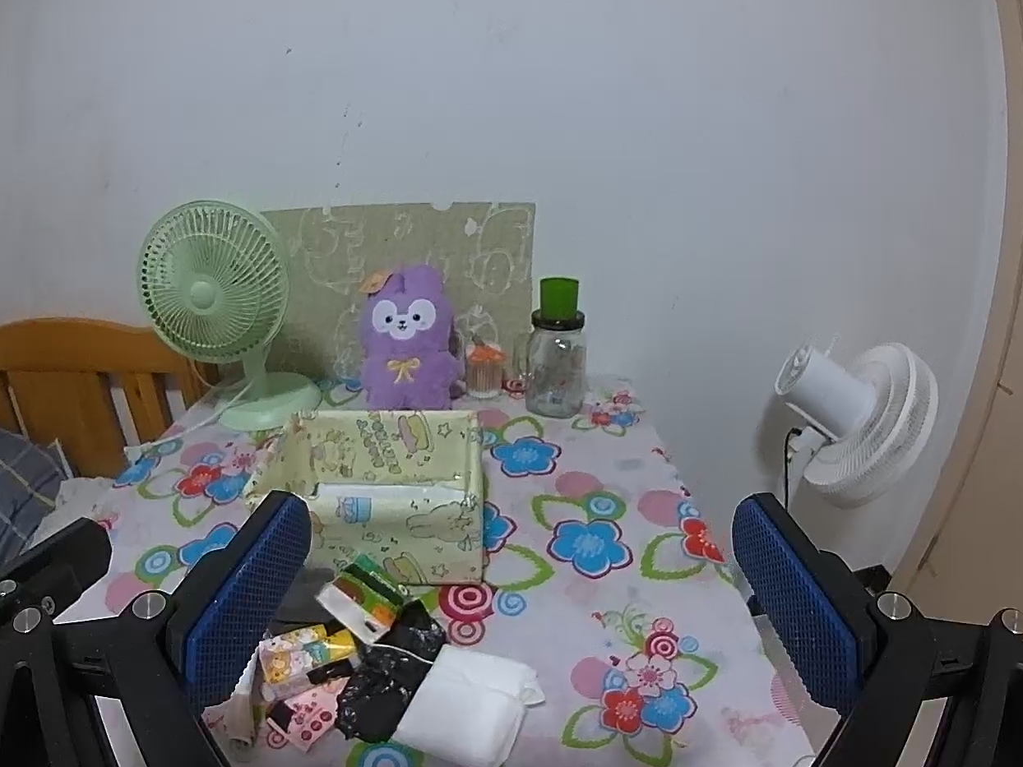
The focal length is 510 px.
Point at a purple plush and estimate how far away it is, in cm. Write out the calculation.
Pixel: (409, 371)
Endpoints: (360, 339), (450, 336)
Apparent size = sqrt((450 - 360)^2 + (339 - 336)^2) = 90 px
True size: about 13.1 cm
Depth = focal length * true size / apparent size = 510 * 13.1 / 90 = 74.2 cm
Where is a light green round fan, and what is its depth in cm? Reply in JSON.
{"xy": [212, 272], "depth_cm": 52.6}
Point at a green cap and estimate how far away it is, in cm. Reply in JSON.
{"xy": [559, 294], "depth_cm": 65.9}
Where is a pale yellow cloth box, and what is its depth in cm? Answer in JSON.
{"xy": [418, 520], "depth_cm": 37.0}
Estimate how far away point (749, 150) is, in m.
0.719
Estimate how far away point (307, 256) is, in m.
0.750
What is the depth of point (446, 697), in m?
0.278
